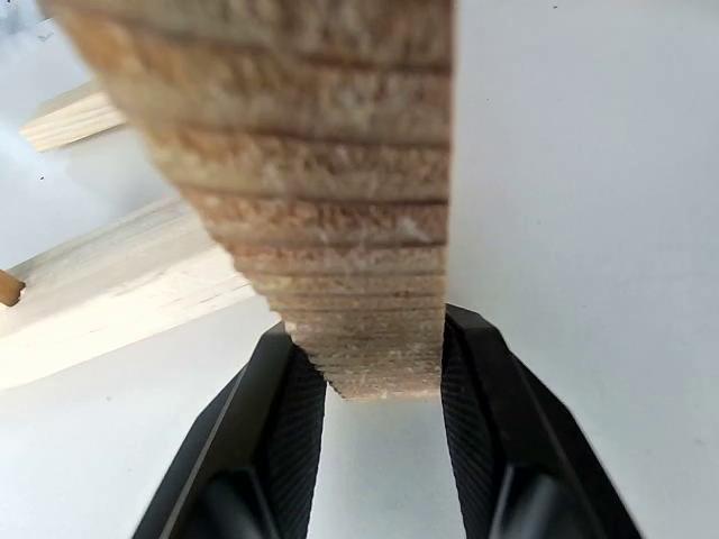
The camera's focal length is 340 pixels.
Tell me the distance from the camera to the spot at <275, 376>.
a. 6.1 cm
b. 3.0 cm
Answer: a.
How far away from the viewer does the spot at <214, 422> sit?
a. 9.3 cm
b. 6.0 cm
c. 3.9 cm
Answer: b.
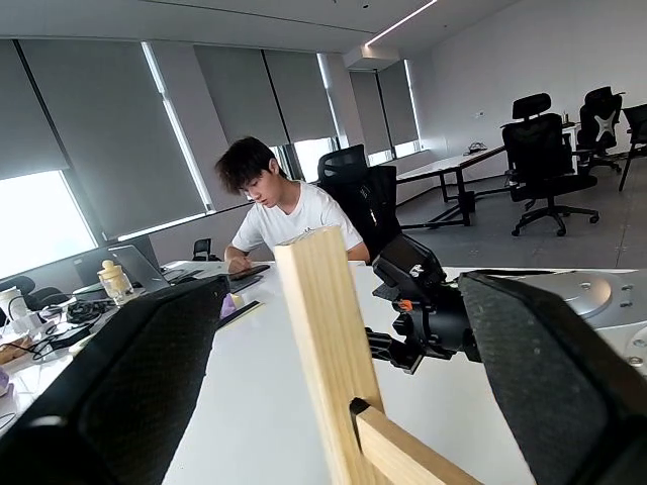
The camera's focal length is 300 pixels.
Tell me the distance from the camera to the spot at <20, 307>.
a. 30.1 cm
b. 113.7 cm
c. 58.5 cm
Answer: b.
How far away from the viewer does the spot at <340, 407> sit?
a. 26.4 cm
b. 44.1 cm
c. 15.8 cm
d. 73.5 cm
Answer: c.
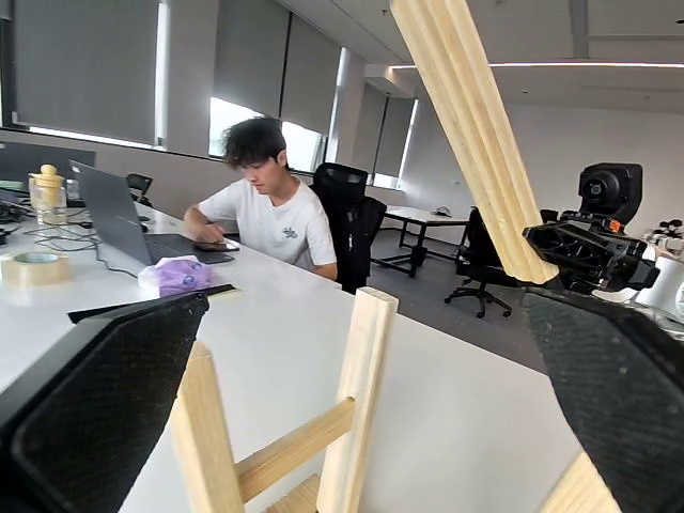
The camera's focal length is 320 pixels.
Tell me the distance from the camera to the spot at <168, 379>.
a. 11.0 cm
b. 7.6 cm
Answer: b.
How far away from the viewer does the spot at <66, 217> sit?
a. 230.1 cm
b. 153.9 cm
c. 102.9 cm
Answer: c.
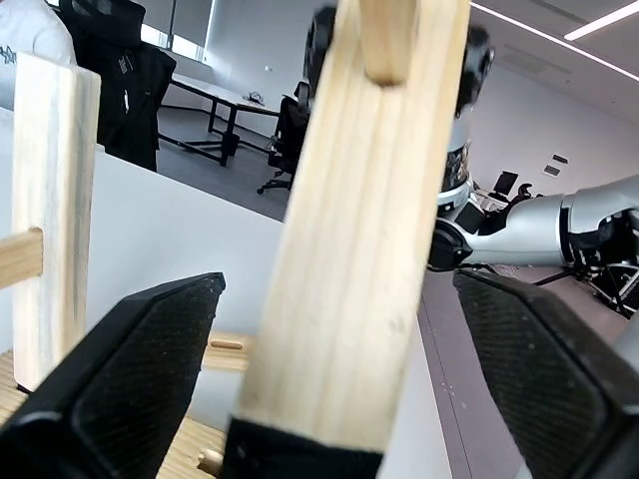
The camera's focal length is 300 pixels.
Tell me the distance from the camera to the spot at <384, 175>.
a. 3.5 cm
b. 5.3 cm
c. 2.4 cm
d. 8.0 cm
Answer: d.
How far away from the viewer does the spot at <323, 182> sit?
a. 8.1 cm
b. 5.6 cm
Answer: a.
